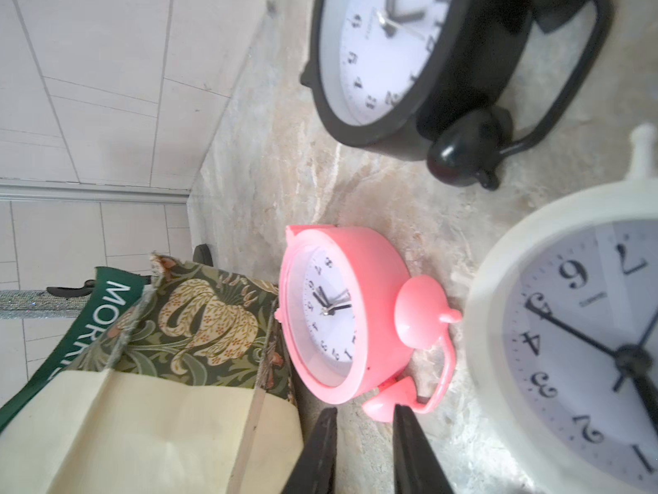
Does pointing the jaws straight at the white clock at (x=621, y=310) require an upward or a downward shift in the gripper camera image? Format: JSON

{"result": "up"}

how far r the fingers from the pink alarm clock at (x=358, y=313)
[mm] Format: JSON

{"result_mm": 53}

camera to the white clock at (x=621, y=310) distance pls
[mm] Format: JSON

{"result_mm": 75}

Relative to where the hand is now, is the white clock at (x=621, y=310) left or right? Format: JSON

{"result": "right"}

